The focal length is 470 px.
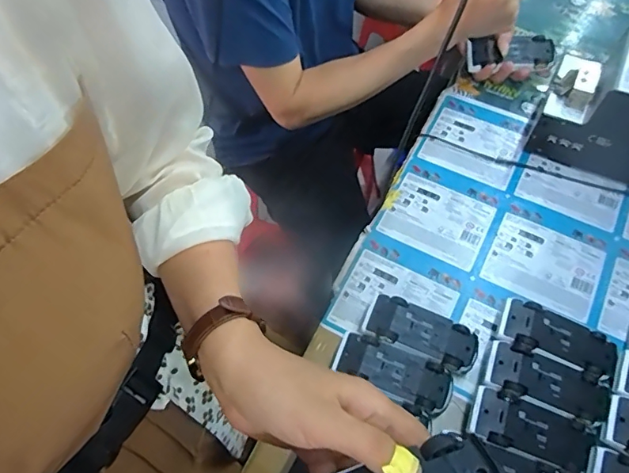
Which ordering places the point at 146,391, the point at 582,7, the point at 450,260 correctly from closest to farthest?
1. the point at 146,391
2. the point at 450,260
3. the point at 582,7

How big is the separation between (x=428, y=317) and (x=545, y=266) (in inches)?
7.03

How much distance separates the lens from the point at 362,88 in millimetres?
668

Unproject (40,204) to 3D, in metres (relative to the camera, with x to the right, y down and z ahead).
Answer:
(-0.104, -0.012, 0.180)

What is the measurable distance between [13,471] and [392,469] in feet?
0.537

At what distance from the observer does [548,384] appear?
0.492 metres

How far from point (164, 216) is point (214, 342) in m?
0.100

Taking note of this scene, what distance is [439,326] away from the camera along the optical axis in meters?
0.535

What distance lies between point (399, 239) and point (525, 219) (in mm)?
170

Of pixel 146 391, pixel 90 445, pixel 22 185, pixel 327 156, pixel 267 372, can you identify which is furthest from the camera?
pixel 327 156

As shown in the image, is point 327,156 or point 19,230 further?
point 327,156

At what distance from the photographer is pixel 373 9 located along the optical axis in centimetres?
84.1

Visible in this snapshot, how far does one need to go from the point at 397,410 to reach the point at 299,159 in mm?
785

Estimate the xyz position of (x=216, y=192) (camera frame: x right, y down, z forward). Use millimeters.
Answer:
(-71, -32, 343)

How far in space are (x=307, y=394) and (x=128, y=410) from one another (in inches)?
5.54

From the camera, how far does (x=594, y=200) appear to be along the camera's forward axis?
0.637m

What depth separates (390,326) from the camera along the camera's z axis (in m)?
0.531

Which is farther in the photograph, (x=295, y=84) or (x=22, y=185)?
(x=295, y=84)

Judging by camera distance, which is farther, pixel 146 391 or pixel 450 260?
pixel 450 260

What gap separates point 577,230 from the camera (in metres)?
0.614

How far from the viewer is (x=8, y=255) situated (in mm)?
175

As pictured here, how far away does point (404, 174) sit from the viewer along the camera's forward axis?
0.675 m

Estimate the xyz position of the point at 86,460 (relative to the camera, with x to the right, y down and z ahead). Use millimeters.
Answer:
(-139, 137, 289)
